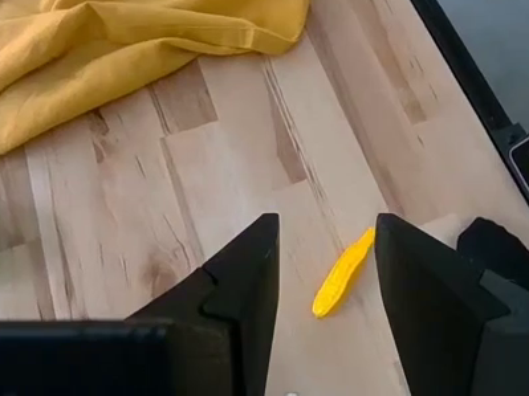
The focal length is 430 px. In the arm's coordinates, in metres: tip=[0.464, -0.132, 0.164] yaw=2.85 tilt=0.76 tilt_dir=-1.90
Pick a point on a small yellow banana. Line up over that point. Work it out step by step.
Small yellow banana: pixel (341, 276)
Spot straight below the gripper: (303, 302)
Error right in the picture ≈ 0.023 m
Error up in the picture ≈ 0.014 m
Picture right, in the arm's axes = (cos(yaw), sin(yaw)) = (cos(2.85), sin(2.85)) = (-0.958, 0.287)
Picture up, in the arm's axes = (-sin(yaw), cos(yaw)) = (-0.287, -0.958)
Move = error right × picture right + error up × picture up = 0.023 × (-0.958, 0.287) + 0.014 × (-0.287, -0.958) = (-0.026, -0.007) m
New position = tip + move = (0.464, -0.132) + (-0.026, -0.007) = (0.438, -0.139) m
Length of the move = √((-0.026)² + (-0.007)²) = 0.027 m
Lined up already (within 0.02 m)? 0.027 ≥ 0.02, so no
